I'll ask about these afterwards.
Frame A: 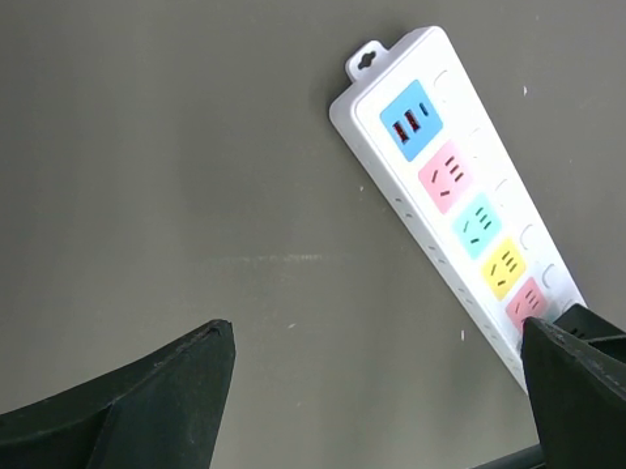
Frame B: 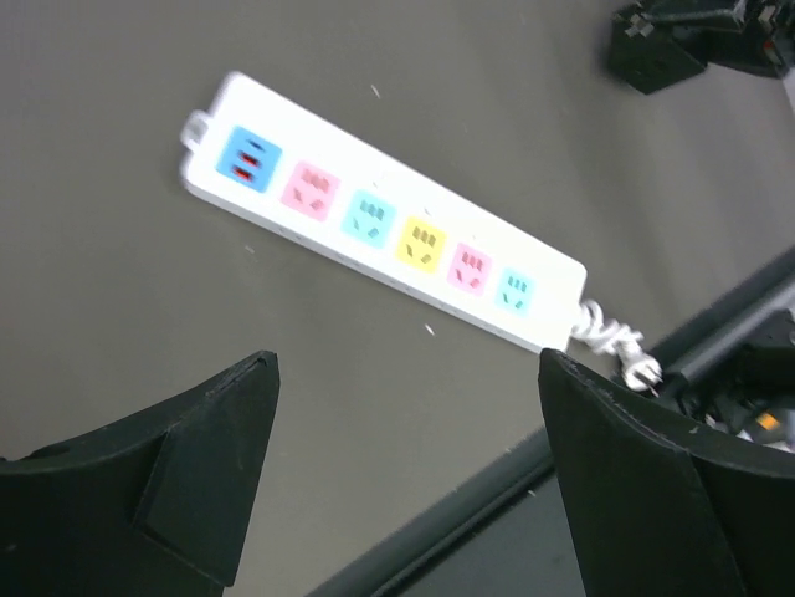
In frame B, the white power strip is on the left.
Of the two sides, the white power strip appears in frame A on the right.
